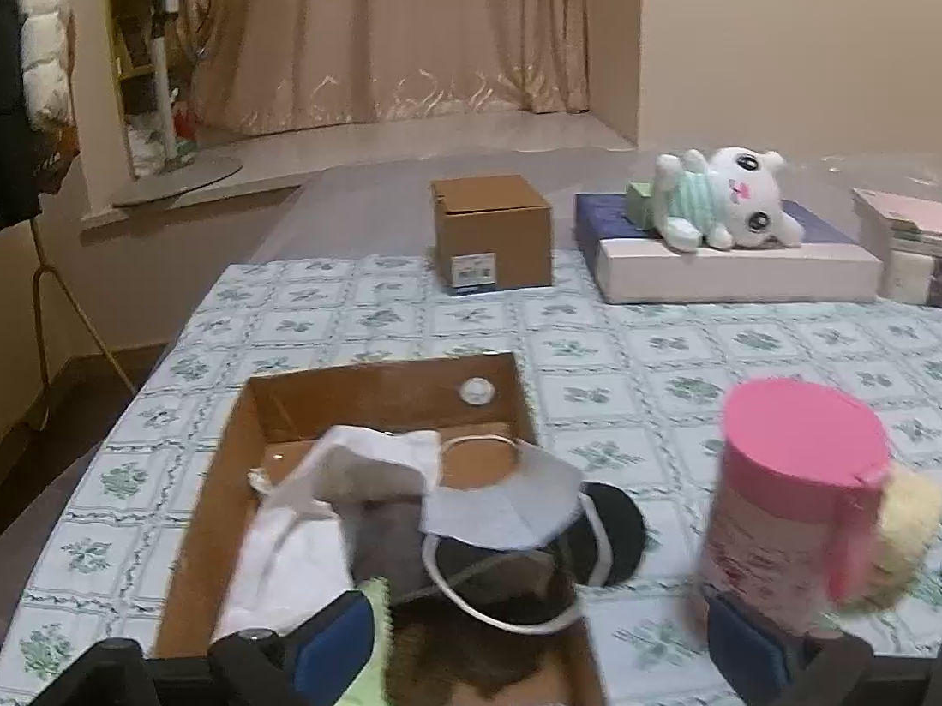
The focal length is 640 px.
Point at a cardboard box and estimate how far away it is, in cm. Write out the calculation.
Pixel: (495, 230)
Edges: (437, 237), (551, 231)
Size in the image = √((551 - 437)² + (237 - 231)²) = 114 px
Physical size ≈ 13.1 cm
Distance from the camera = focal length · physical size / size in the image = 640 · 13.1 / 114 = 73.5 cm
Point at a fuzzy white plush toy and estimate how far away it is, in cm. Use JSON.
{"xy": [723, 200], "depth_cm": 66.6}
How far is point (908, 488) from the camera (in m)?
0.351
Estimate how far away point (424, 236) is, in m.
0.888
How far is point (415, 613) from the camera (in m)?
0.319
